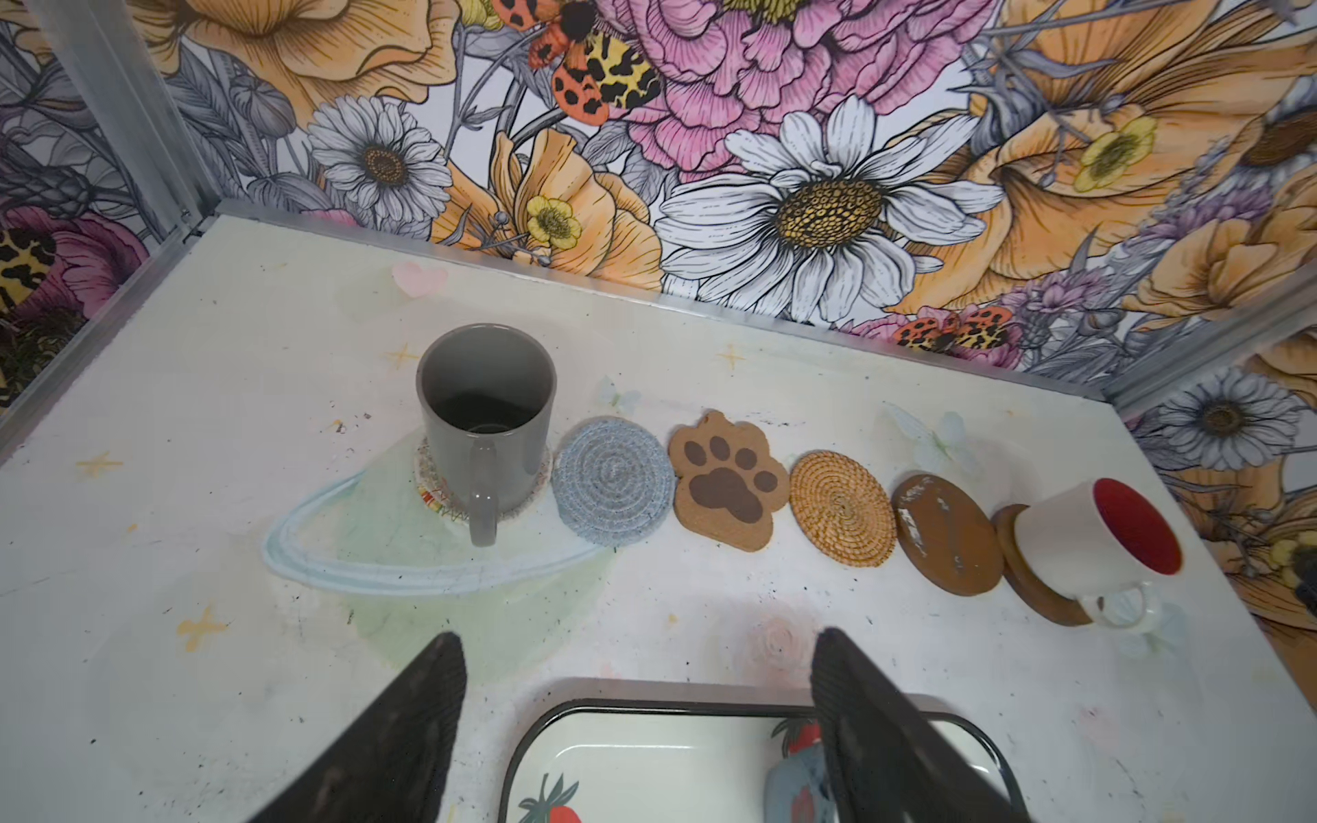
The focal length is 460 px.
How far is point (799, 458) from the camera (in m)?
0.462
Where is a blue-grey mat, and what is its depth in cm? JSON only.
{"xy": [612, 481], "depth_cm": 39.1}
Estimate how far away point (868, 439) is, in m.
0.499
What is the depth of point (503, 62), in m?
0.388
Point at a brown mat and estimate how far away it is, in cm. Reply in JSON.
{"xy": [944, 533], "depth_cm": 43.9}
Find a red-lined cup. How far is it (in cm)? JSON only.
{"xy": [1098, 533], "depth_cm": 38.4}
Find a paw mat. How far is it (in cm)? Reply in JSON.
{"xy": [728, 481], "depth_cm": 41.9}
